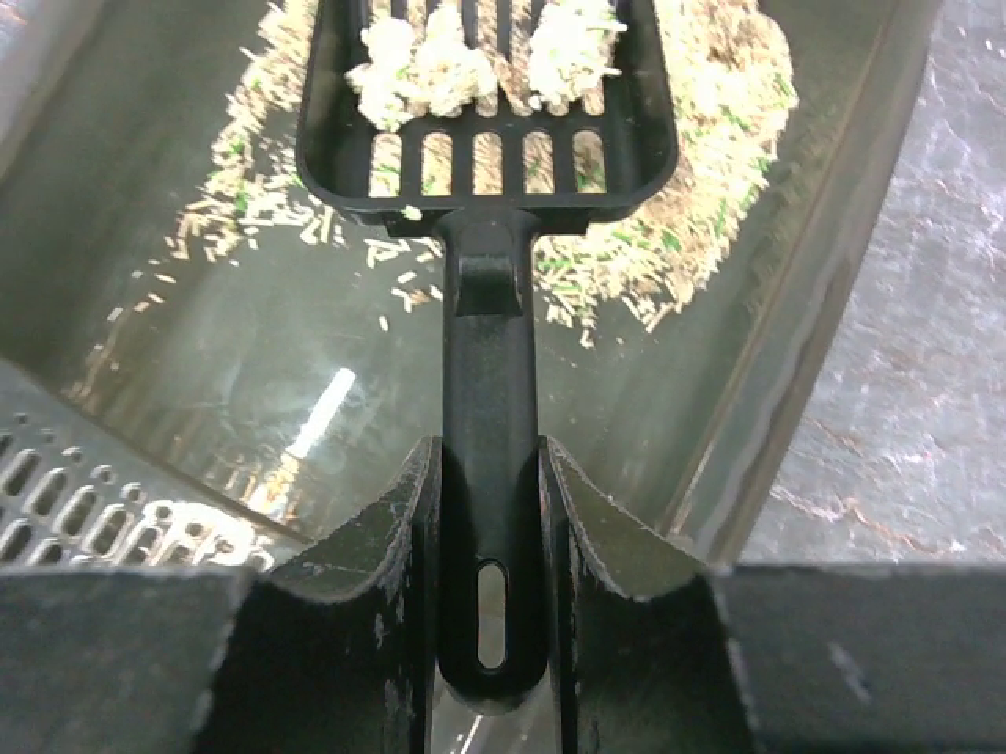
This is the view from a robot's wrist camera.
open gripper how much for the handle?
About 2.0 centimeters.
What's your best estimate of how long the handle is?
About 11.2 centimeters.
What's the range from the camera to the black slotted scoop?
About 15.0 centimeters.
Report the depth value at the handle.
About 12.7 centimeters.
